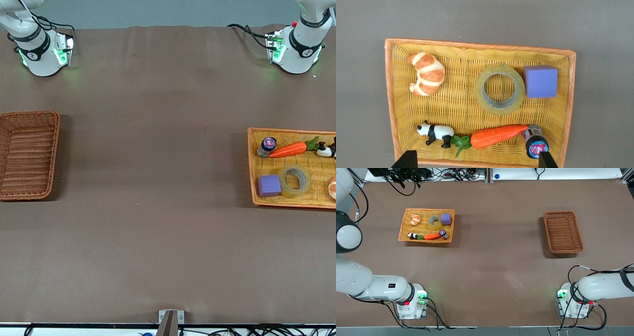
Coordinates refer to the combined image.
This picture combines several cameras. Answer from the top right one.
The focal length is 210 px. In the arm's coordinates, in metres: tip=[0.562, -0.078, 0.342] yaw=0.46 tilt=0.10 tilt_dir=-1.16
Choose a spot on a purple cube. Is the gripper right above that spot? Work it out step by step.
Purple cube: pixel (540, 82)
Where the gripper would land: (487, 85)
Error right in the image ≈ 0.113 m
Error up in the image ≈ 0.016 m
Image right, in the arm's axes = (cos(yaw), sin(yaw)) = (cos(0.46), sin(0.46)) = (0.896, 0.444)
Image up, in the arm's axes = (-sin(yaw), cos(yaw)) = (-0.444, 0.896)
Move = error right × image right + error up × image up = 0.113 × (0.896, 0.444) + 0.016 × (-0.444, 0.896) = (0.094, 0.065) m
New position = tip + move = (0.562, -0.078) + (0.094, 0.065) = (0.656, -0.013) m
Distance to move = √(0.094² + 0.065²) = 0.114 m
Lined up (within 0.02 m)? 0.114 ≥ 0.02, so no
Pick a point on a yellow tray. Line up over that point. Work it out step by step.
Yellow tray: pixel (390, 89)
Where the gripper would land: (487, 85)
Error right in the image ≈ -0.206 m
Error up in the image ≈ 0.005 m
Image right, in the arm's axes = (cos(yaw), sin(yaw)) = (cos(0.46), sin(0.46)) = (0.896, 0.444)
Image up, in the arm's axes = (-sin(yaw), cos(yaw)) = (-0.444, 0.896)
Move = error right × image right + error up × image up = -0.206 × (0.896, 0.444) + 0.005 × (-0.444, 0.896) = (-0.187, -0.087) m
New position = tip + move = (0.562, -0.078) + (-0.187, -0.087) = (0.375, -0.165) m
Distance to move = √((-0.187)² + (-0.087)²) = 0.206 m
Lined up before the move (within 0.02 m)? 0.206 ≥ 0.02, so no
